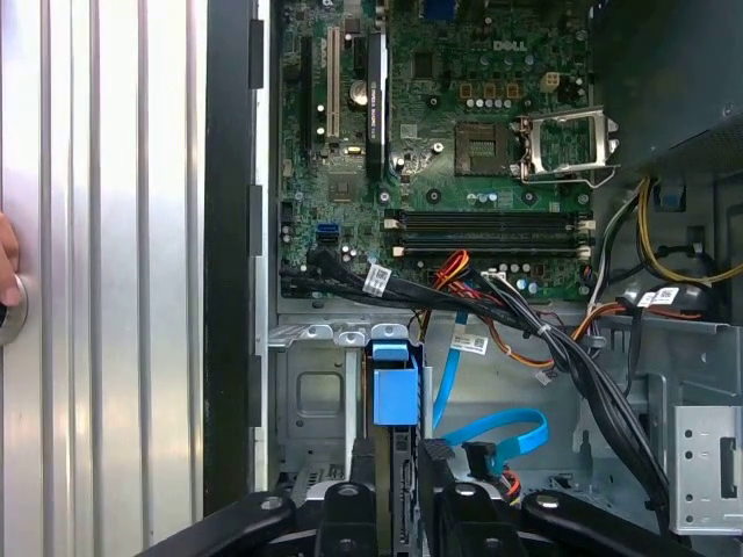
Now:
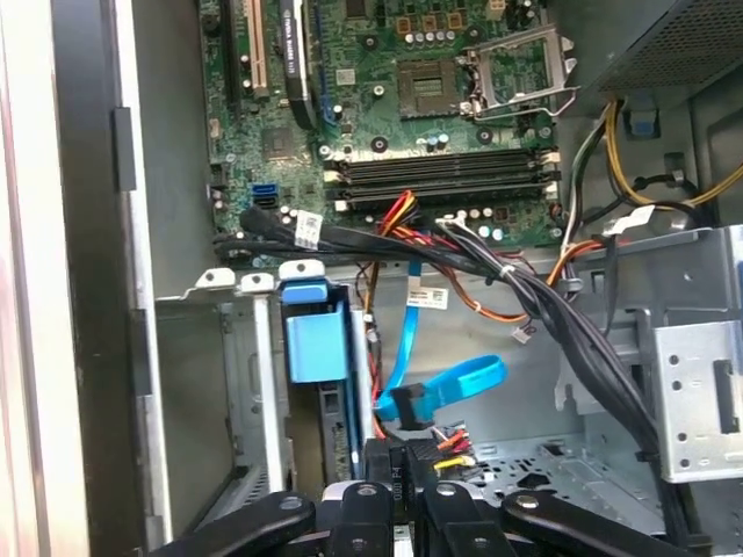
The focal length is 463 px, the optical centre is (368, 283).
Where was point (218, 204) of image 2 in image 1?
[286, 238]
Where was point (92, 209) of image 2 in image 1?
[227, 271]
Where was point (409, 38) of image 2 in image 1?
[470, 103]
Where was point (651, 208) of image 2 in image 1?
[676, 289]
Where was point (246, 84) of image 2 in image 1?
[320, 131]
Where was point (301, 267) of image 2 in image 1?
[389, 329]
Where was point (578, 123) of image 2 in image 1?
[613, 191]
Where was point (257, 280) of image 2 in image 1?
[351, 337]
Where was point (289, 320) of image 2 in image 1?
[375, 373]
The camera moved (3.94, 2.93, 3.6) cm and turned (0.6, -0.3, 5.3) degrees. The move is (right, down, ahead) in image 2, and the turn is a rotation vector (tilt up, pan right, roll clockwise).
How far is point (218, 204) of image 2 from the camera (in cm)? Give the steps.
Same point in image 1: (286, 238)
Lens distortion: small
Corrected for the turn = (286, 238) rotated by (-0.6, 0.3, -5.3) degrees = (285, 251)
Parallax in x = 285 - 218 = 67 px
Pixels from centre = 285 - 368 = -83 px
Depth = (focal length * move right - pixels from centre * move ahead) / parallax = (463 * 3.94 - (-83) * 3.6) / 67 = (1824.22 - (-298.8)) / 67 = 2123.02 / 67 = 31.7 cm
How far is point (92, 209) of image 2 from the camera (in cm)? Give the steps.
Same point in image 1: (227, 271)
Lens distortion: small
Corrected for the turn = (227, 271) rotated by (-0.6, 0.3, -5.3) degrees = (229, 289)
Parallax in x = 229 - 92 = 137 px
Pixels from centre = 229 - 368 = -139 px
Depth = (focal length * move right - pixels from centre * move ahead) / parallax = (463 * 3.94 - (-139) * 3.6) / 137 = (1824.22 - (-500.4)) / 137 = 2324.62 / 137 = 17.0 cm
